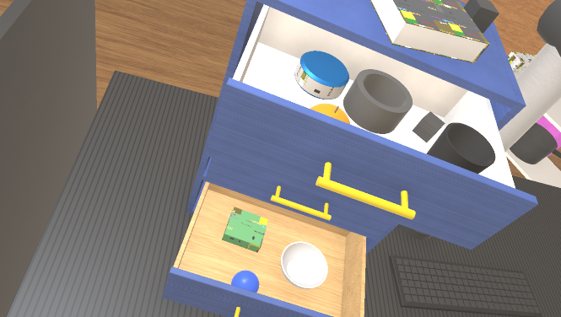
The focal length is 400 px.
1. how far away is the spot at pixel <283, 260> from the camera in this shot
87.9 cm.
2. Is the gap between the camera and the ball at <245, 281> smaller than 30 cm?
No.
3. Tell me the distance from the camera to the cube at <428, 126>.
65.3 cm.
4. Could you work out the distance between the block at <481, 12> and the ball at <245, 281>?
63.0 cm.
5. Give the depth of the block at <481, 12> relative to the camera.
66.6 cm.
